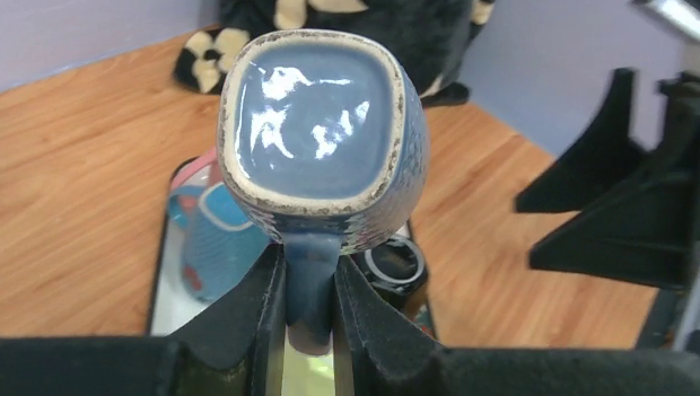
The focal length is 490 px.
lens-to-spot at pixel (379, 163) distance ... 10.9 cm
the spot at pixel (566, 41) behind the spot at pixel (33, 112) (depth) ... 20.4 cm
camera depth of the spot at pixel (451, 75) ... 71.6 cm
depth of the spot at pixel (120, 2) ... 59.4 cm
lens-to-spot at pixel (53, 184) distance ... 47.7 cm
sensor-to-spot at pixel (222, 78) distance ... 65.1 cm
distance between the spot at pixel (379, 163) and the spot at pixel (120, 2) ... 61.8 cm
